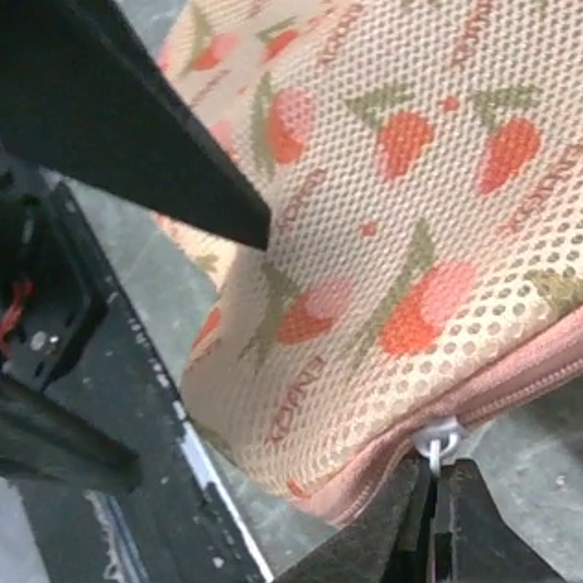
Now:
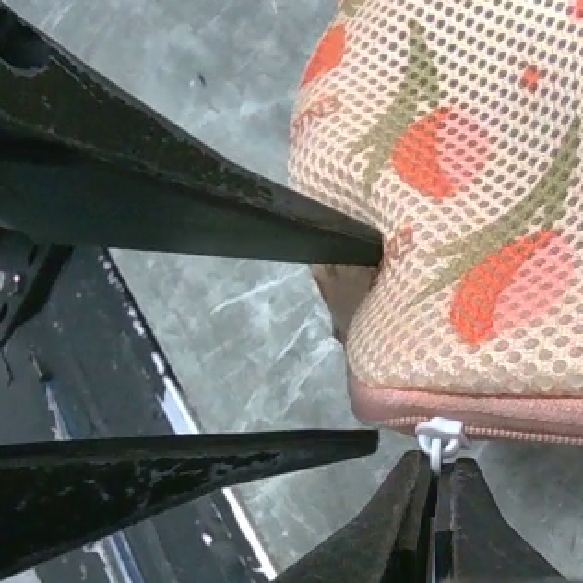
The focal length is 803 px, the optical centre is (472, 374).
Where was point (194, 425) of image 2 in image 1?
[214, 470]
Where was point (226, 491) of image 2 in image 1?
[237, 519]
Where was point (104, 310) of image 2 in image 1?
[131, 366]
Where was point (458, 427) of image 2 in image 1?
moved
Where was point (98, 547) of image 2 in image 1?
[118, 574]
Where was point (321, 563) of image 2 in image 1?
on the gripper
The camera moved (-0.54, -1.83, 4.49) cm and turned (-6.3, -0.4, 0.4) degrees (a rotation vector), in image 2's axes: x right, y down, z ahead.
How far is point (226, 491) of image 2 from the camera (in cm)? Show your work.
Match in image 1: (237, 519)
Lens distortion: small
Without the rotation = (237, 519) rotated by (6.3, 0.4, -0.4) degrees = (247, 431)
Shift in y = 431 - 491 = -60 px
Pixels from centre = 431 - 374 = 57 px
Depth = (focal length * move down - pixels from centre * move ahead) / shift = (803 * (-1.83) - 57 * 4.49) / (-60) = (-1469.49 - 255.93) / (-60) = -1725.42 / (-60) = 28.8 cm
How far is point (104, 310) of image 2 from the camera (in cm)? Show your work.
Match in image 1: (131, 366)
Lens distortion: small
Without the rotation = (131, 366) rotated by (6.3, 0.4, -0.4) degrees = (135, 280)
Shift in x = 135 - 104 = 31 px
Pixels from centre = 135 - 472 = -337 px
Depth = (focal length * move right - pixels from centre * move ahead) / shift = (803 * (-0.54) - (-337) * 4.49) / 31 = (-433.62 - (-1513.13)) / 31 = 1079.51 / 31 = 34.8 cm
